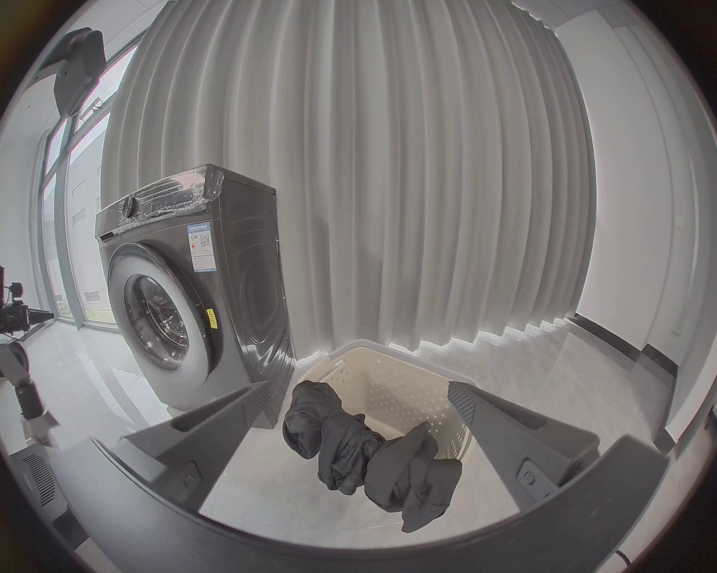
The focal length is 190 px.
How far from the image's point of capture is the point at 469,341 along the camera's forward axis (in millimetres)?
1057

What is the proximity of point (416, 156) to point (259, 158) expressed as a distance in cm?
68.5

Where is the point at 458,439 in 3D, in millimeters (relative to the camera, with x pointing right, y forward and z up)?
(229, 345, -354)

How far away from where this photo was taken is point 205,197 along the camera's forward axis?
31.7cm

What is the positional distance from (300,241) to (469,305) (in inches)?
37.31

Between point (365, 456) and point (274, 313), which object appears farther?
point (274, 313)

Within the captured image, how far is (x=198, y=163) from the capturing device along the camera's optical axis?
0.630m

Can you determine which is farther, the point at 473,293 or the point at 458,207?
the point at 473,293

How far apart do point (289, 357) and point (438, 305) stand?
792 millimetres

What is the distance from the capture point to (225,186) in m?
0.370

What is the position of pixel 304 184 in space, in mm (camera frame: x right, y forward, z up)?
(-232, 754, 437)

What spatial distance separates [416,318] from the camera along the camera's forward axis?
0.945m

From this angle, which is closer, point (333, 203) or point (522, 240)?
point (333, 203)

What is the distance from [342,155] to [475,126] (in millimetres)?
667

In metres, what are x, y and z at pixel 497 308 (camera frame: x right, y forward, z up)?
(0.849, 1.035, -0.134)

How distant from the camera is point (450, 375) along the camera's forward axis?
420 millimetres

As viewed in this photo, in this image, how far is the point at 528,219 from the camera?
0.821m

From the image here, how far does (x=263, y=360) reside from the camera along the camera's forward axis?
0.572 meters

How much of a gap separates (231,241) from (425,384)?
0.618 meters

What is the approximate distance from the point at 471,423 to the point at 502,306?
4.101 ft

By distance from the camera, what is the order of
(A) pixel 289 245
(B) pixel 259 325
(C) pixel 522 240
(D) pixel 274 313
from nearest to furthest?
(B) pixel 259 325 → (D) pixel 274 313 → (A) pixel 289 245 → (C) pixel 522 240

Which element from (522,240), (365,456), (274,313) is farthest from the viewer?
(522,240)

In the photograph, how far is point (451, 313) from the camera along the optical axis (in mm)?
983
